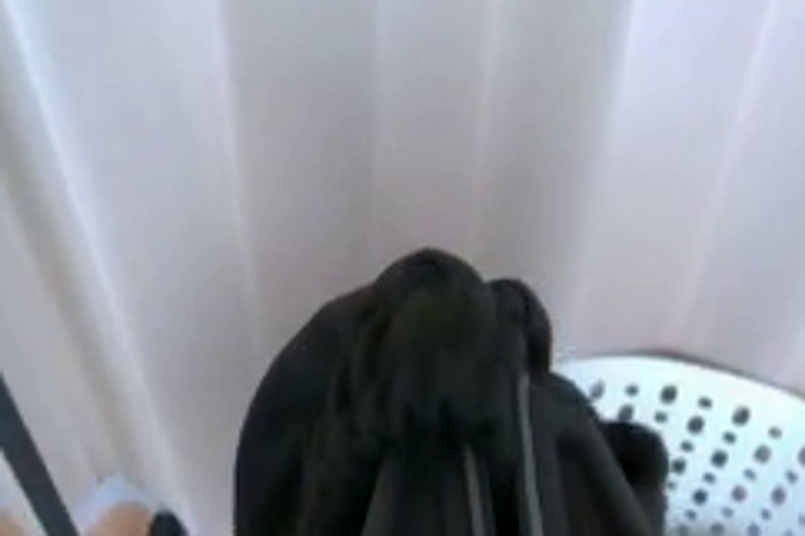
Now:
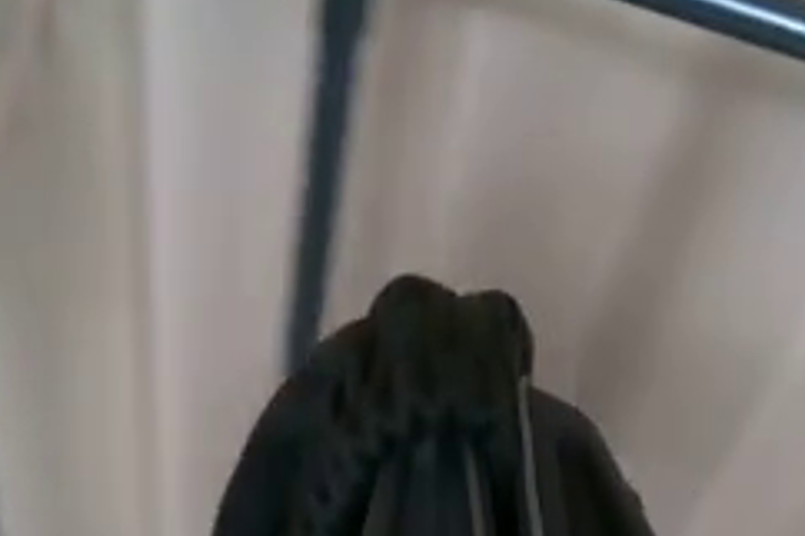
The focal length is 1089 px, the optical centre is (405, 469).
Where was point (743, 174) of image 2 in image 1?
out of view
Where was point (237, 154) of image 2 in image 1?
out of view
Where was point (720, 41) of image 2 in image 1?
out of view
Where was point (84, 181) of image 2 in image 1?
out of view
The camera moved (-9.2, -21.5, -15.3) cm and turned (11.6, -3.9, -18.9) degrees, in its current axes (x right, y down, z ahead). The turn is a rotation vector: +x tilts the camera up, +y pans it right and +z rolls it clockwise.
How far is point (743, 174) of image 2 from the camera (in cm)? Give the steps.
Match in image 1: out of view, so can't triangulate
Estimated depth ~ 63.0 cm
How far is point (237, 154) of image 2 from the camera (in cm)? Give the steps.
Match in image 1: out of view, so can't triangulate
Estimated depth ~ 74.5 cm
